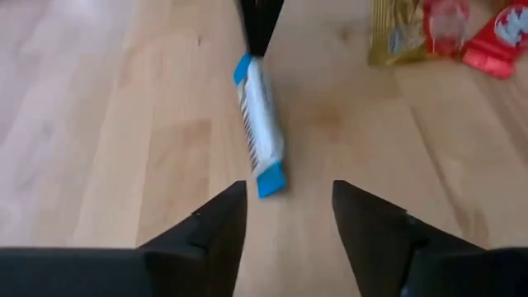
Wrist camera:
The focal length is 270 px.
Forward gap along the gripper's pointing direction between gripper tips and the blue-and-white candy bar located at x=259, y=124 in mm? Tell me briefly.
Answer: Roughly 59 millimetres.
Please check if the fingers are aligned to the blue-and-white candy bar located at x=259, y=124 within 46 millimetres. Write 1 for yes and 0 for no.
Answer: 1
